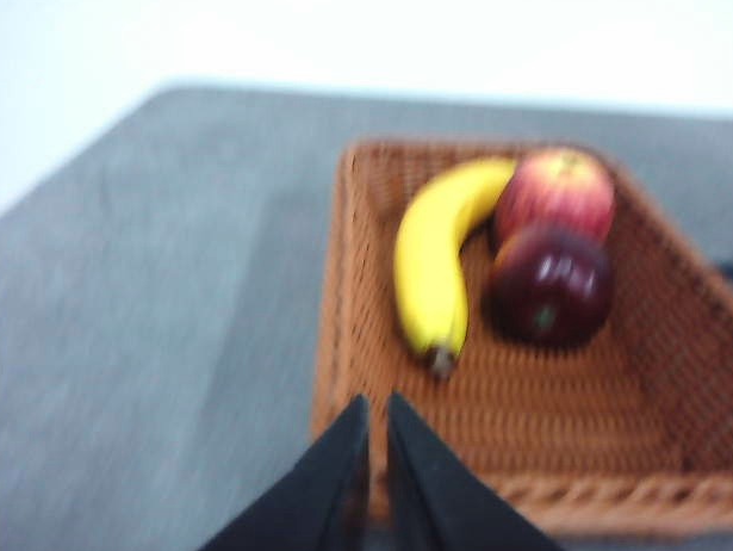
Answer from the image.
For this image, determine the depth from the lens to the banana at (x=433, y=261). 30.1 cm
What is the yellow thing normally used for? It is a fruit that is normally eaten as food.
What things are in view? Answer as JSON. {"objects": ["banana", "red apple", "dark maroon fruit", "woven basket", "grey surface", "black gripper fingers"]}
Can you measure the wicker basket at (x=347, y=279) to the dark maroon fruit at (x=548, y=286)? 10.4 cm
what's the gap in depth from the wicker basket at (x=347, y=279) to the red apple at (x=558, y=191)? 6.5 cm
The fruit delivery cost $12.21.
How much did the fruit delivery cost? The fruit delivery cost $12.21.
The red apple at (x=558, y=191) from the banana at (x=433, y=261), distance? 9.0 cm
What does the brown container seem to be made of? It seems to be made of a woven material like wicker.
